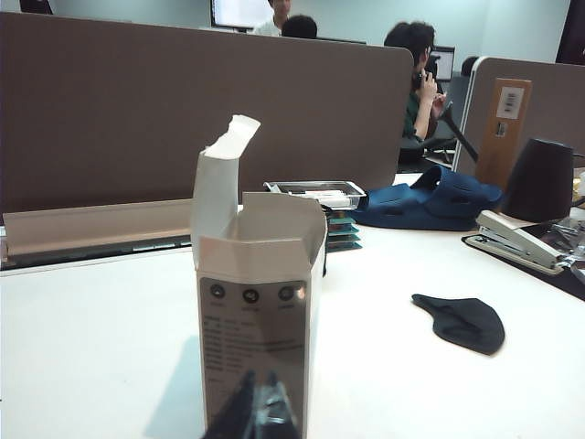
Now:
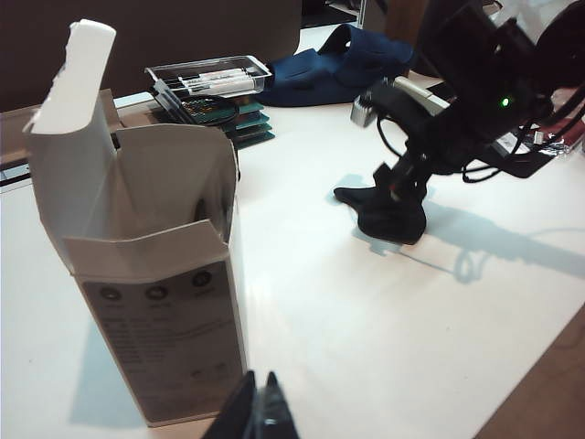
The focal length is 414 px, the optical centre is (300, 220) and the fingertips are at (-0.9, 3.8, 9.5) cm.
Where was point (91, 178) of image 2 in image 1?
[221, 216]
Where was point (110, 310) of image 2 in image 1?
[212, 308]
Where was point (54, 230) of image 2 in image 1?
[196, 229]
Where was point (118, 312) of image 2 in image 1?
[218, 310]
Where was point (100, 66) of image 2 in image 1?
[248, 136]
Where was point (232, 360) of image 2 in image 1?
[296, 392]
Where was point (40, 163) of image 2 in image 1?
[201, 180]
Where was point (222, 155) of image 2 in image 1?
[317, 225]
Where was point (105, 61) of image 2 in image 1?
[252, 135]
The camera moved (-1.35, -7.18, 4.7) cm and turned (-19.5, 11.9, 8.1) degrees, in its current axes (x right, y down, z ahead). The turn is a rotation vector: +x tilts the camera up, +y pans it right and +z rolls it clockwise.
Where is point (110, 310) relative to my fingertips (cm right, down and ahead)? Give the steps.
Same point in image 1: (212, 308)
Lens distortion: small
With the camera's turn undone = (212, 308) rotated by (19.5, -11.9, -8.1) degrees = (123, 185)
Parallax in y = 185 - 310 = -125 px
Pixels from centre = 185 - 220 = -35 px
Depth = (focal length · move down - pixels from centre · move ahead) / parallax = (414 · (-7.18) - (-35) · 4.7) / (-125) = (-2972.52 - (-164.5)) / (-125) = -2808.02 / (-125) = 22.5 cm
Right of the camera = (x - centre x) · depth / focal length = (110 - 300) · 22.5 / 414 = -10.3 cm
Down from the camera = (y - centre y) · depth / focal length = (310 - 220) · 22.5 / 414 = 4.9 cm
From the fingertips = (right, down, depth) - fingertips = (-10.3, 4.9, 22.5) - (-0.9, 3.8, 9.5) = (-9.4, 1.1, 13.0) cm
Would the fingertips close on that exact spot? no
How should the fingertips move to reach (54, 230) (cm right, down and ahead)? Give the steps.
Same point in image 1: (196, 229)
Lens distortion: small
With the camera's turn undone = (196, 229) rotated by (19.5, -11.9, -8.1) degrees = (82, 102)
Parallax in y = 102 - 230 = -128 px
Pixels from centre = 102 - 220 = -118 px
Depth = (focal length · move down - pixels from centre · move ahead) / parallax = (414 · (-7.18) - (-118) · 4.7) / (-128) = (-2972.52 - (-554.6)) / (-128) = -2417.92 / (-128) = 18.9 cm
Right of the camera = (x - centre x) · depth / focal length = (54 - 300) · 18.9 / 414 = -11.2 cm
Down from the camera = (y - centre y) · depth / focal length = (230 - 220) · 18.9 / 414 = 0.5 cm
From the fingertips = (right, down, depth) - fingertips = (-11.2, 0.5, 18.9) - (-0.9, 3.8, 9.5) = (-10.3, -3.3, 9.4) cm
Would the fingertips close on that exact spot? no
